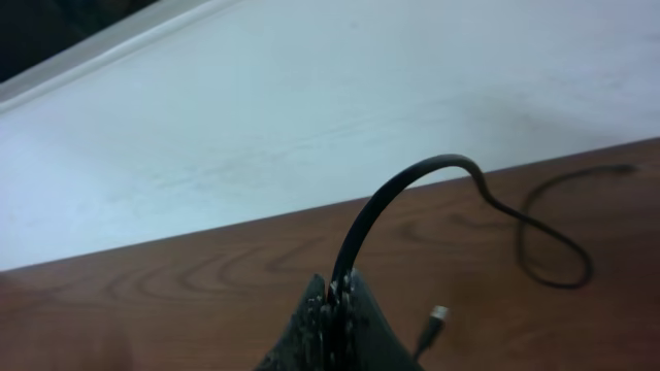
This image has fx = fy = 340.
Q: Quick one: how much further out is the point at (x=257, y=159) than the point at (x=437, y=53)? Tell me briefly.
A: Just about 5.6 inches.
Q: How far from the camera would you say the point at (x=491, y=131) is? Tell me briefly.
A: Around 17.7 inches.
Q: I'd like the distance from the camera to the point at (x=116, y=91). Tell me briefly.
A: The depth is 17.6 inches.
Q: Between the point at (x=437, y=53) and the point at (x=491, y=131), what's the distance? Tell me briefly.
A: It comes to 5.7 inches.
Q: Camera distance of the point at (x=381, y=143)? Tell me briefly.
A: Roughly 18.8 inches.
